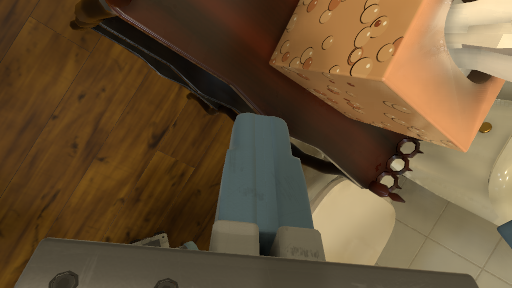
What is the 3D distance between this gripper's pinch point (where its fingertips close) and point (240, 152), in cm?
3.2

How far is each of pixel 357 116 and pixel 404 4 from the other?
13.3cm

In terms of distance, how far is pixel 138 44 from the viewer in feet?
1.312

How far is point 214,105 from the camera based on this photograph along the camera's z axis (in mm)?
754

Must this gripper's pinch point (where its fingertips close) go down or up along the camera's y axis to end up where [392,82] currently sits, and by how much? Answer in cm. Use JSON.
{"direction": "up", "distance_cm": 3.5}

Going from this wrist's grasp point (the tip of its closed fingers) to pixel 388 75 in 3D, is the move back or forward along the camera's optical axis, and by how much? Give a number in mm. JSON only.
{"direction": "forward", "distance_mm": 32}

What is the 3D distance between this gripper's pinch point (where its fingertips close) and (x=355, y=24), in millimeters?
117

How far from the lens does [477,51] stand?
0.622ft

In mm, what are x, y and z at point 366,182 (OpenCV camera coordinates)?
(130, 45, 369)

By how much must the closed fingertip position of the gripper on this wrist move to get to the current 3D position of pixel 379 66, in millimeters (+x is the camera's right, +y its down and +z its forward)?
(67, -44, 36)

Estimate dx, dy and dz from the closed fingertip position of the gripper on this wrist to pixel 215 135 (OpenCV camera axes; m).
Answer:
(-0.140, -0.032, 0.953)

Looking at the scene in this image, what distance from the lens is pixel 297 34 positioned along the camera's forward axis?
24.0cm

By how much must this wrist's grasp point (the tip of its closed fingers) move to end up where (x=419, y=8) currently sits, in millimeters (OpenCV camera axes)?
(85, -73, 30)

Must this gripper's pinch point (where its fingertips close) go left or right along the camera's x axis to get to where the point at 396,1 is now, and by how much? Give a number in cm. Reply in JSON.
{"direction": "right", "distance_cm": 7.9}

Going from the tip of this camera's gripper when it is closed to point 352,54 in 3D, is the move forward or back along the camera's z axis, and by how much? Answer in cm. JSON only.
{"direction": "forward", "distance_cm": 5.5}

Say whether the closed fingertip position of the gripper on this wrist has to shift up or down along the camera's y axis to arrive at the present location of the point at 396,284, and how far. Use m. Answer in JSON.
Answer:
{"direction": "down", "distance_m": 0.028}

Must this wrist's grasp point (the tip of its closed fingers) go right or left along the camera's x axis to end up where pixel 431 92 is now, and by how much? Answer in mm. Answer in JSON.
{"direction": "right", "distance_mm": 105}

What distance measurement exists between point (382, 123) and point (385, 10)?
0.112 meters

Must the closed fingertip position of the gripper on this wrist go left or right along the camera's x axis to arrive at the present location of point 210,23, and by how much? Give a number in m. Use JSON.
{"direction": "left", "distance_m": 0.032}

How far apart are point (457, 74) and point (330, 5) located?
95 millimetres
